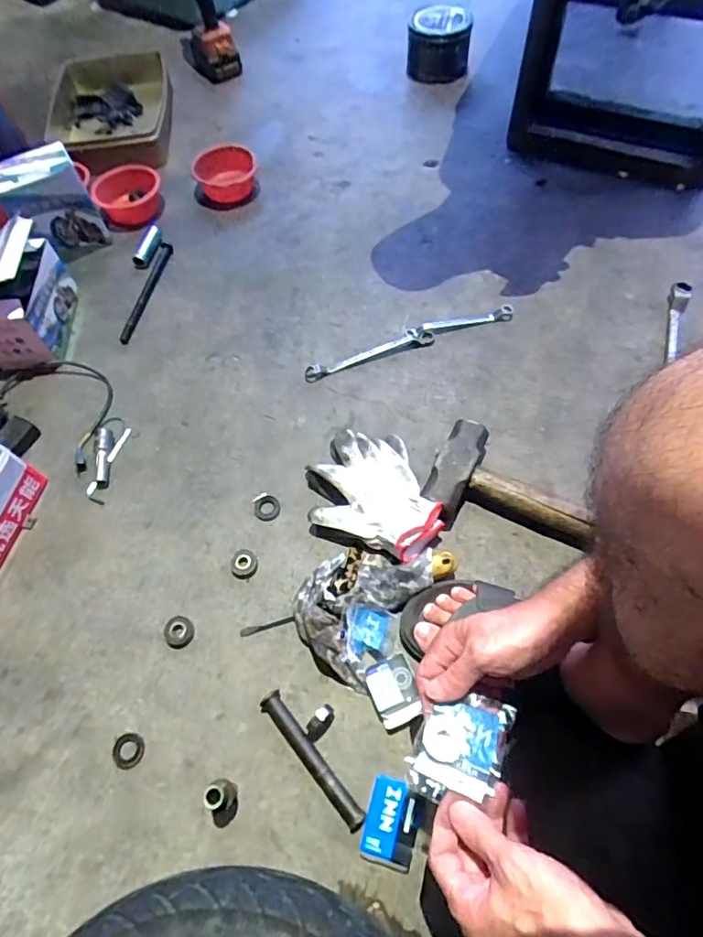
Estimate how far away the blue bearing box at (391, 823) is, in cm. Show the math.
Endpoints: (403, 780), (381, 865)
Physical span ~ 8.2 cm
Span in the image = sqrt((403 - 381)**2 + (865 - 780)**2) = 88 px
Focal length ~ 530 px
Depth = focal length * physical span / span in the image = 530 * 8.2 / 88 = 49.4 cm
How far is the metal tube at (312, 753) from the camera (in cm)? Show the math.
Endpoints: (266, 696), (360, 829)
Physical span ~ 15.9 cm
Span in the image = sqrt((360 - 266)**2 + (829 - 696)**2) = 163 px
Depth = focal length * physical span / span in the image = 530 * 15.9 / 163 = 51.7 cm
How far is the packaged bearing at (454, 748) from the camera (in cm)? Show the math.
Endpoints: (406, 758), (505, 758)
Physical span ~ 7.7 cm
Span in the image = 505 - 406 = 99 px
Depth = focal length * physical span / span in the image = 530 * 7.7 / 99 = 41.2 cm
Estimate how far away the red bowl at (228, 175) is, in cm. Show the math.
Endpoints: (191, 170), (257, 170)
Physical span ~ 11.8 cm
Span in the image = 257 - 191 = 66 px
Depth = focal length * physical span / span in the image = 530 * 11.8 / 66 = 94.8 cm
